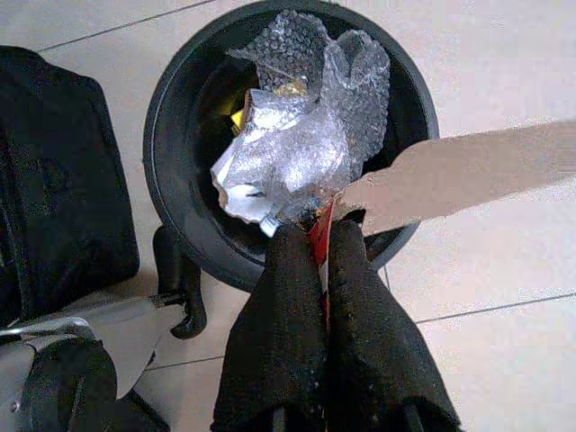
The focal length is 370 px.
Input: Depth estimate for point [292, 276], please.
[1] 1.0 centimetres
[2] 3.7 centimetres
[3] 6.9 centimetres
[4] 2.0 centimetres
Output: [3]
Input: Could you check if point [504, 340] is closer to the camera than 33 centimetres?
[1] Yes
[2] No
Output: [2]
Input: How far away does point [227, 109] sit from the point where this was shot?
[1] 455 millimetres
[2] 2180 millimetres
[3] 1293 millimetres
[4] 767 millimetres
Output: [1]
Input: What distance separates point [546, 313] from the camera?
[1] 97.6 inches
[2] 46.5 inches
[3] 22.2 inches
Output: [3]
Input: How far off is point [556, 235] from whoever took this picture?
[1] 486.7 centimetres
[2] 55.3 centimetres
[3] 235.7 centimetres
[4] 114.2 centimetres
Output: [2]
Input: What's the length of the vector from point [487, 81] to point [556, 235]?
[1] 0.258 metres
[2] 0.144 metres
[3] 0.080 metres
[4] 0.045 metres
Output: [1]
